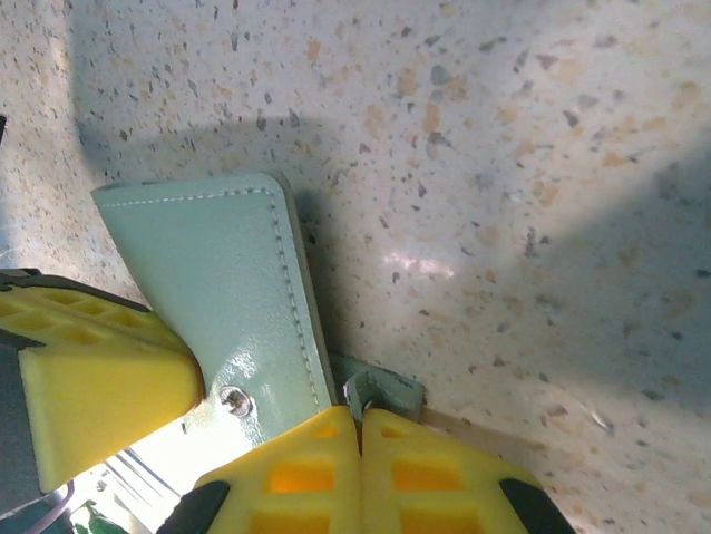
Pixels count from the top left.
A string stretched from the surface at x=198, y=488 to the surface at x=421, y=283 would measure 0.05 meters.
From the viewpoint of this photo, the surface at x=385, y=202 is 0.08 meters away.
Of the two, the surface at x=198, y=488 and the surface at x=321, y=100, the one nearest the camera is the surface at x=198, y=488.
Along the camera's viewing axis, the surface at x=387, y=149 is 0.08 meters out.
From the viewpoint of this photo, the surface at x=421, y=283 is 0.08 meters away.
In camera coordinates, the surface at x=660, y=468 has a depth of 0.07 meters.
